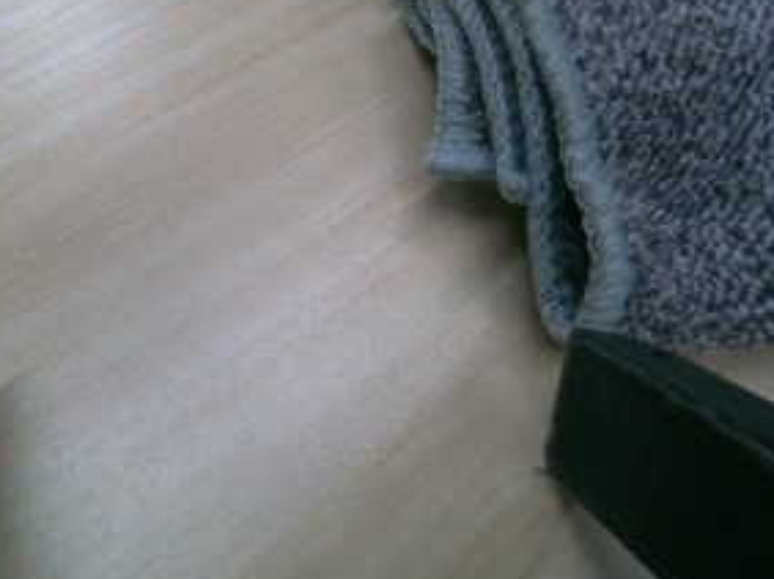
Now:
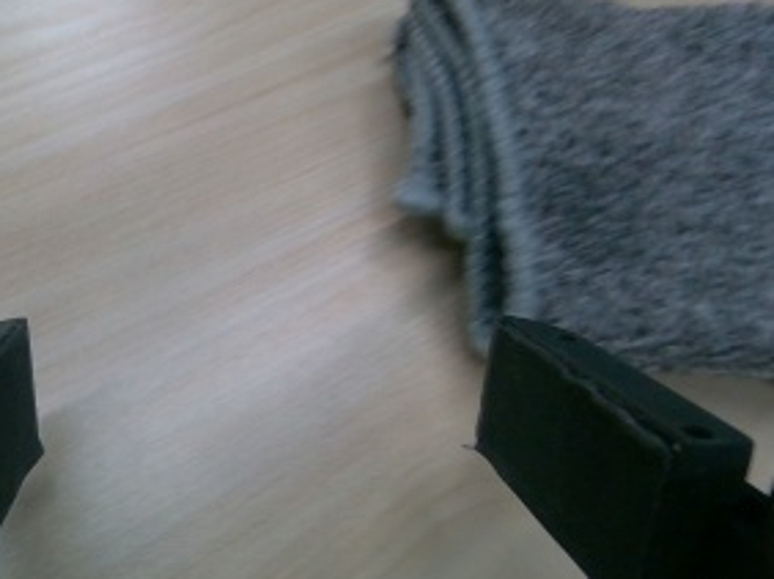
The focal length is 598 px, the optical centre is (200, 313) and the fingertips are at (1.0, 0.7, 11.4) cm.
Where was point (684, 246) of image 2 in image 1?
out of view
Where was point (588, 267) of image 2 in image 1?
[685, 219]
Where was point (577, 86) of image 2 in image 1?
out of view
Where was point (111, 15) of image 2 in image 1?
out of view
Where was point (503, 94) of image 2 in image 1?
[552, 17]
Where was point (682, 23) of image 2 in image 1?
out of view
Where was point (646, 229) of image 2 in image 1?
[755, 162]
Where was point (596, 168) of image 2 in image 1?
[683, 94]
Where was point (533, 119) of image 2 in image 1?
[595, 42]
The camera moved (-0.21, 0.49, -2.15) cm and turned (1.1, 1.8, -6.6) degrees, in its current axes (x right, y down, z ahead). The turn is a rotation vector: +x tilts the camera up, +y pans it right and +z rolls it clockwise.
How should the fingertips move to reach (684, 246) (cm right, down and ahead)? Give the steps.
Match in image 1: out of view, so can't triangulate
Estimated depth ≈ 11.8 cm
Right of the camera ≈ 9.7 cm
Down from the camera ≈ -1.3 cm
Offset = (right, down, depth) - fingertips = (9.7, -1.3, 11.8) - (1.0, 0.7, 11.4) = (8.7, -2.0, 0.4) cm
Between the fingers? no
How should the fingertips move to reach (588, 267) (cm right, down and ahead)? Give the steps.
Match in image 1: (685, 219)
Lens distortion: small
Without the rotation = (685, 219) rotated by (-1.1, -1.8, 6.6) degrees = (660, 287)
Shift in x = 660 - 588 = 72 px
Pixels from centre = 660 - 200 = 460 px
Depth = (focal length · move right - pixels from centre · move ahead) / shift = (598 · (-0.21) - 460 · (-2.15)) / 72 = (-125.58 - (-989)) / 72 = 863.42 / 72 = 12.0 cm
Right of the camera = (x - centre x) · depth / focal length = (588 - 200) · 12.0 / 598 = 7.8 cm
Down from the camera = (y - centre y) · depth / focal length = (267 - 313) · 12.0 / 598 = -0.9 cm
Offset = (right, down, depth) - fingertips = (7.8, -0.9, 12.0) - (1.0, 0.7, 11.4) = (6.8, -1.6, 0.6) cm
Between the fingers? no
